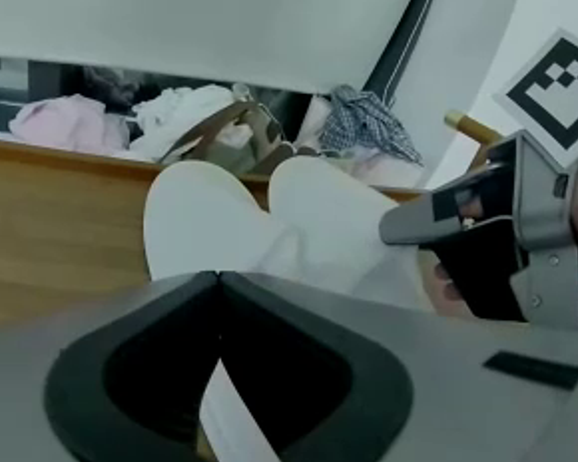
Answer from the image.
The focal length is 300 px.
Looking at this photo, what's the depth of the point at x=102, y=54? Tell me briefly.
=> Looks like 45.1 cm.
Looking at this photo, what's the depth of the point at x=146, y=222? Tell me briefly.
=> Looks like 22.1 cm.
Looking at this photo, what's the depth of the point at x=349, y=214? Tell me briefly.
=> Looks like 25.1 cm.
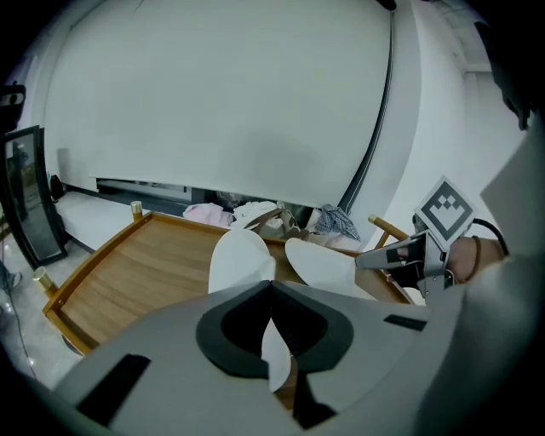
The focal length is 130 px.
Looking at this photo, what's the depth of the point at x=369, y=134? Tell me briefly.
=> Looks like 56.5 cm.
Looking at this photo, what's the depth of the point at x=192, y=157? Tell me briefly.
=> Looks like 51.8 cm.
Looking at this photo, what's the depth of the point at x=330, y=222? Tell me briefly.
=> Looks like 66.7 cm.
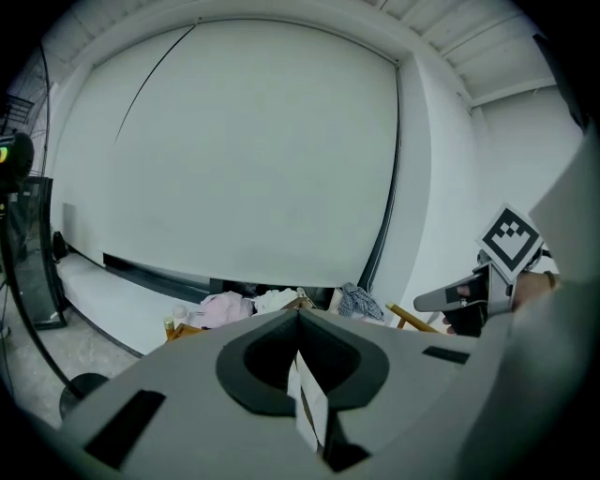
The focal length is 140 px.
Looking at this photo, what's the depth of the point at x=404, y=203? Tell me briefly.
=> Looks like 68.3 cm.
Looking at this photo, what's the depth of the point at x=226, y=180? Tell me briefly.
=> Looks like 55.9 cm.
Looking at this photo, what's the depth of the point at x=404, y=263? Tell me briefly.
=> Looks like 63.5 cm.
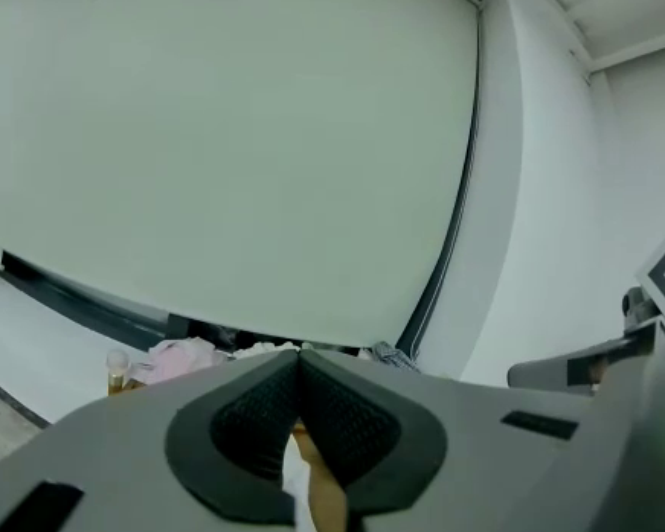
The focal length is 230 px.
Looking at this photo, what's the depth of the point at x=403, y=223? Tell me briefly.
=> Looks like 83.0 cm.
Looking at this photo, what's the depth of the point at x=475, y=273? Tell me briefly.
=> Looks like 78.1 cm.
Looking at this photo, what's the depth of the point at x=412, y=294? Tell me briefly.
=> Looks like 92.8 cm.
